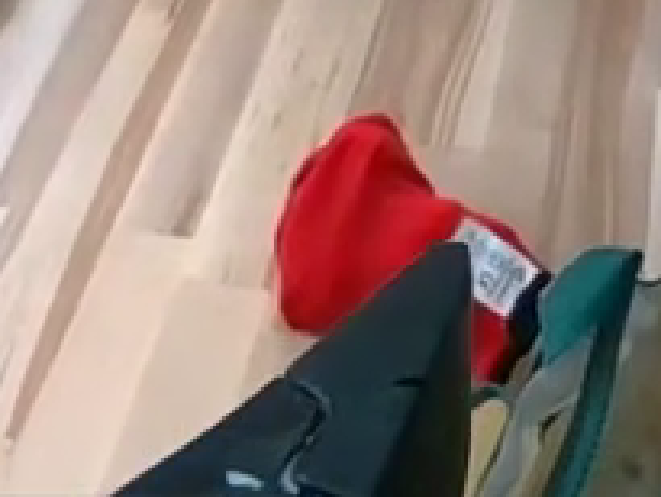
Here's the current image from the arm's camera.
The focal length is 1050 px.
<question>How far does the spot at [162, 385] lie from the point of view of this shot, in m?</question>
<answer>Around 0.497m.</answer>
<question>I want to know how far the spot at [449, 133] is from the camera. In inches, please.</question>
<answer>Around 21.8in.</answer>
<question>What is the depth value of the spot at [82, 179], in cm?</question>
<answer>Around 56.9cm.</answer>
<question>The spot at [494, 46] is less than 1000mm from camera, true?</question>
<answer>Yes.</answer>
